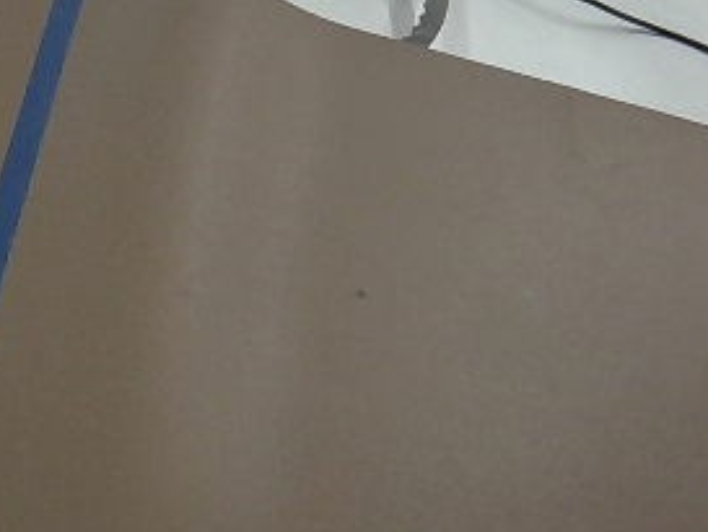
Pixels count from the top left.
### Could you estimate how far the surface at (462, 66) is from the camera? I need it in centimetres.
roughly 47 centimetres

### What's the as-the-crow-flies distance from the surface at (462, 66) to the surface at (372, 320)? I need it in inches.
roughly 5 inches

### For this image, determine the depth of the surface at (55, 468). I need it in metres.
roughly 0.34 metres

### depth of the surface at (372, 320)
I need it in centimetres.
roughly 40 centimetres

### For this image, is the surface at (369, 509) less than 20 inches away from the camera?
yes

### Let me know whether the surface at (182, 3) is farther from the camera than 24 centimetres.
yes

